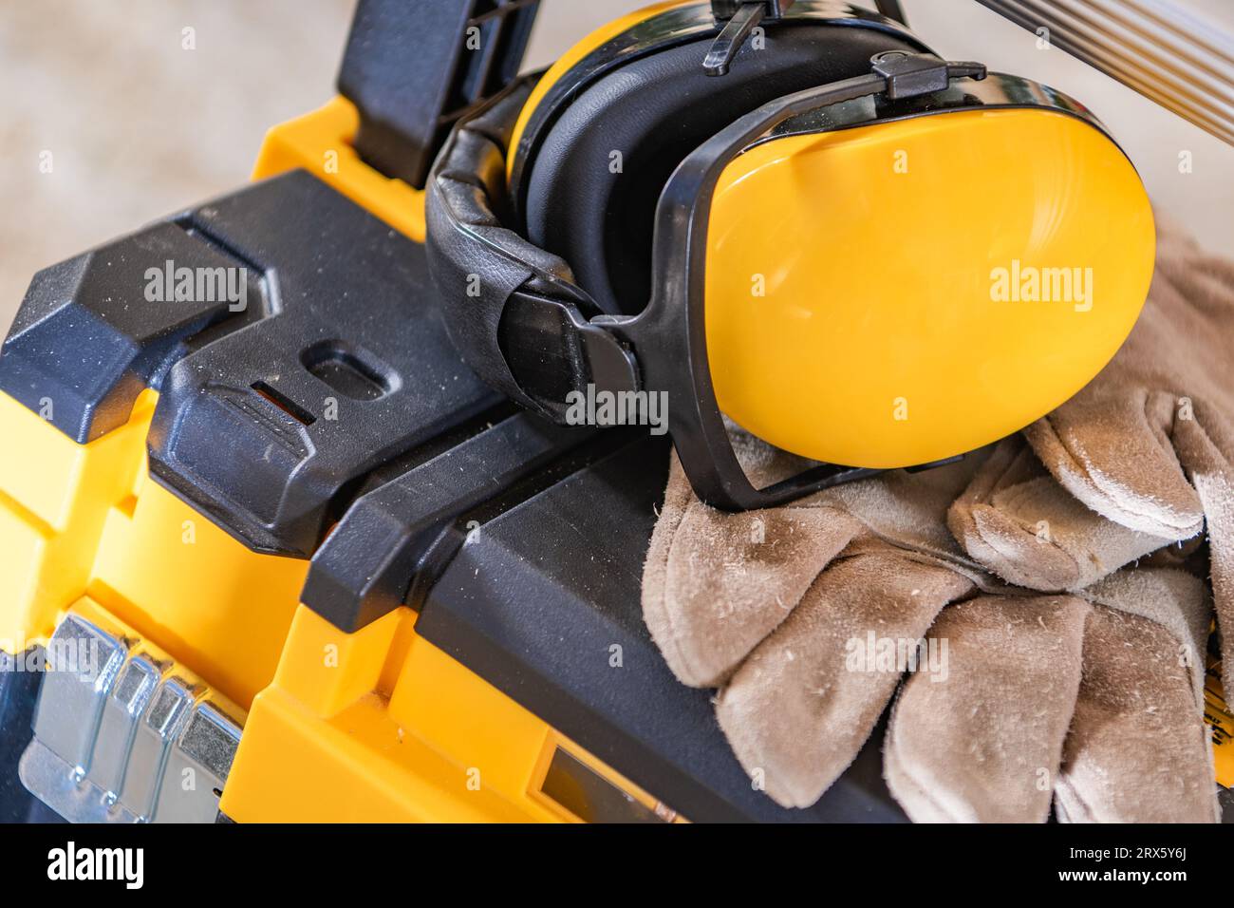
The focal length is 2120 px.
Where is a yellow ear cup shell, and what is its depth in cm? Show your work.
Pixel: (921, 279)
Endpoints: (710, 342), (1150, 217)
Apparent span = sqrt((1150 - 710)**2 + (342 - 217)**2) = 457 px
Actual span ~ 9.9 cm
Depth = focal length * actual span / apparent span = 2120 * 9.9 / 457 = 45.9 cm
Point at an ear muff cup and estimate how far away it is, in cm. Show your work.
Pixel: (659, 142)
Endpoints: (530, 238), (855, 24)
Apparent span = sqrt((855 - 530)**2 + (238 - 24)**2) = 389 px
Actual span ~ 8.9 cm
Depth = focal length * actual span / apparent span = 2120 * 8.9 / 389 = 48.5 cm
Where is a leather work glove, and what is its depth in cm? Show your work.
Pixel: (875, 607)
Endpoints: (648, 567), (1205, 740)
Apparent span = sqrt((1205 - 648)**2 + (740 - 567)**2) = 583 px
Actual span ~ 12.7 cm
Depth = focal length * actual span / apparent span = 2120 * 12.7 / 583 = 46.2 cm
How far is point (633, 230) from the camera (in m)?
0.491
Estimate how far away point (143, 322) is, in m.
0.517
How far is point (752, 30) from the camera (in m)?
0.475
